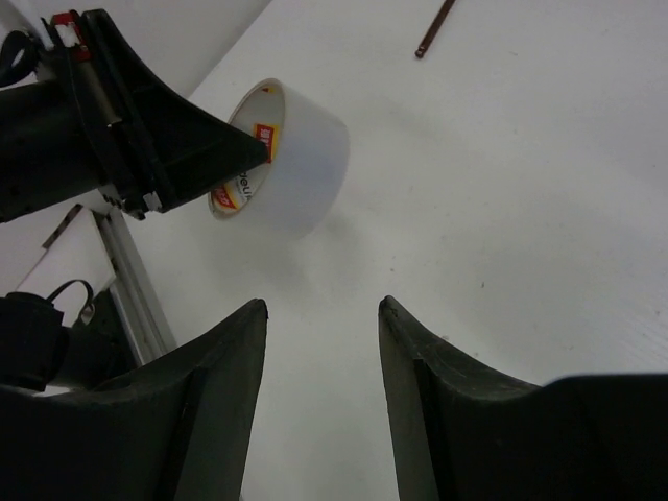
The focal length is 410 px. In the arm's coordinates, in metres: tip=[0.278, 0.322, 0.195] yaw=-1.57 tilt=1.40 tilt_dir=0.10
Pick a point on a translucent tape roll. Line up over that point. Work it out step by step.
Translucent tape roll: at (282, 198)
Going straight down, the gripper lands at: (451, 385)
Gap right in the image ≈ -0.044 m
Gap up in the image ≈ 0.083 m
Image right, in the arm's axes = (cos(yaw), sin(yaw)) = (cos(-1.57), sin(-1.57)) = (0.001, -1.000)
Image up, in the arm's axes = (-sin(yaw), cos(yaw)) = (1.000, 0.001)
Move = gap right × image right + gap up × image up = -0.044 × (0.001, -1.000) + 0.083 × (1.000, 0.001) = (0.083, 0.044) m
New position = tip + move = (0.278, 0.322) + (0.083, 0.044) = (0.361, 0.366) m
Length of the move = √(0.083² + 0.044²) = 0.094 m
Already lined up (within 0.02 m)? 0.094 ≥ 0.02, so no
